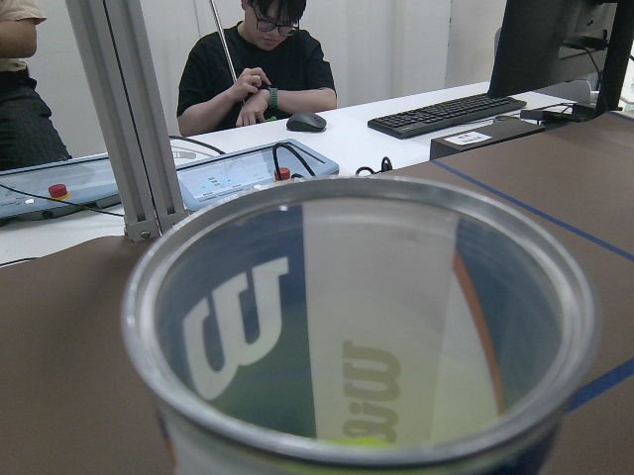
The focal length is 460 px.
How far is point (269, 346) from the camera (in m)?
0.167
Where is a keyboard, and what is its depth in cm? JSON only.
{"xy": [439, 116], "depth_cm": 118.2}
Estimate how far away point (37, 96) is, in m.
1.334
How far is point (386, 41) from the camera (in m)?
2.400
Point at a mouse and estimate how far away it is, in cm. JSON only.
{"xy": [302, 121], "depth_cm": 118.3}
